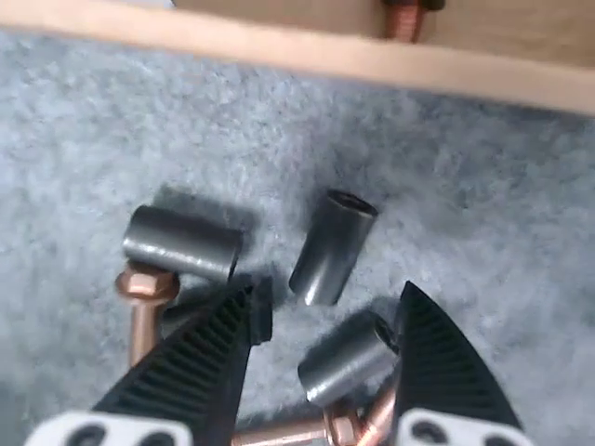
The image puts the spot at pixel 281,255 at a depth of 14.9 centimeters.
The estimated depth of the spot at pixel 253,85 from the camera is 13.2 centimeters.
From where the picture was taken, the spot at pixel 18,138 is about 13.8 centimeters away.
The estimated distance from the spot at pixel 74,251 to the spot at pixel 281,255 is 7.4 centimeters.
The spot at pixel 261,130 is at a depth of 13.6 centimeters.
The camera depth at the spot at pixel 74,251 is 15.0 centimeters.
